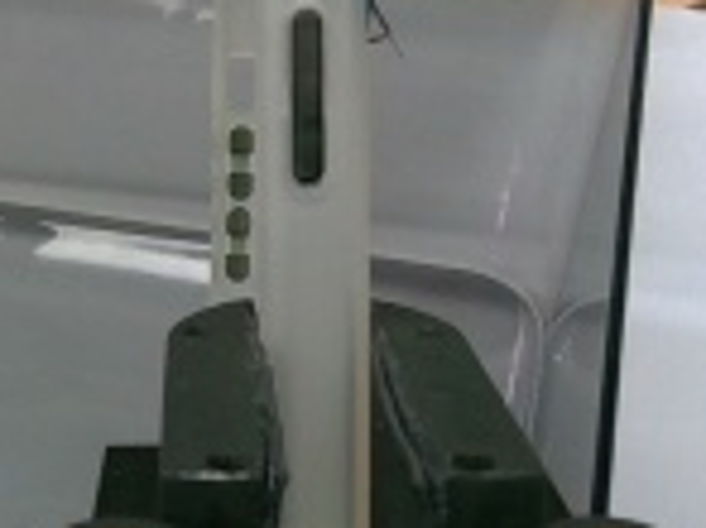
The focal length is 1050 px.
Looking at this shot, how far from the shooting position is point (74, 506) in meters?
0.204

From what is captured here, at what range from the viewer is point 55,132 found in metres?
0.274

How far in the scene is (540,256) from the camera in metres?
0.243

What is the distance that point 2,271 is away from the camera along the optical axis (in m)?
0.245

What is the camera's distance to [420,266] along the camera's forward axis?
0.242m

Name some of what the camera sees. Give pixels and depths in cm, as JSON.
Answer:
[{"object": "phone case", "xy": [295, 112], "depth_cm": 8.4}]

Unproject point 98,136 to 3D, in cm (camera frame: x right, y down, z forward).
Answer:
(-6.8, -3.4, 27.3)

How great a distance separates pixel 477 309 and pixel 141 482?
0.158 metres

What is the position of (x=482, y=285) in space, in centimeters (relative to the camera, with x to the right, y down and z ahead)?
(2.8, 0.5, 23.8)

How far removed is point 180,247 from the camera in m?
0.249

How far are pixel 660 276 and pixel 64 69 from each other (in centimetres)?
15.4

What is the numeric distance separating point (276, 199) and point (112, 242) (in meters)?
0.175

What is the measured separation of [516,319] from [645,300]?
0.029 m

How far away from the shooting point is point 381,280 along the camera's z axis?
23.6 centimetres

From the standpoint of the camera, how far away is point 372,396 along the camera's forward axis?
0.091 meters
